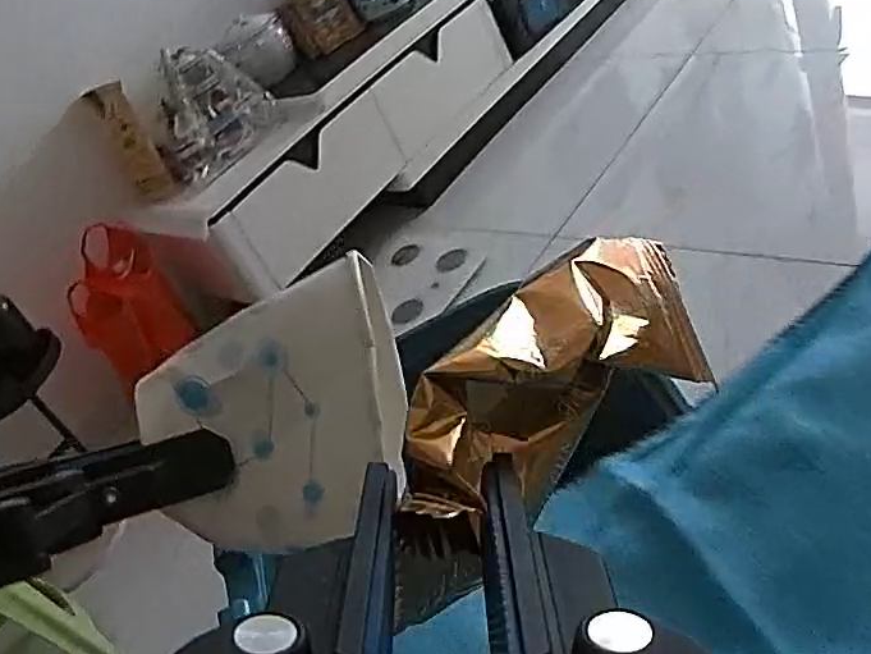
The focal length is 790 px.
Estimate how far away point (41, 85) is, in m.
1.547
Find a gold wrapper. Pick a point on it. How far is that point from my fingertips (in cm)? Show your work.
Where the fingertips would meet: at (440, 510), depth ≈ 12.9 cm
Gold wrapper: at (522, 392), depth ≈ 12.4 cm
Forward = object depth − fingertip depth = 12.4 − 12.9 = -0.5 cm
Right of the fingertips ≈ 1.3 cm
Down from the fingertips ≈ -2.1 cm
Total distance = √(forward² + right² + down²) = √((-0.5)² + 1.3² + (-2.1)²) = 2.5 cm
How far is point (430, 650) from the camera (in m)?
0.185
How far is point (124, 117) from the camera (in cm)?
161.2
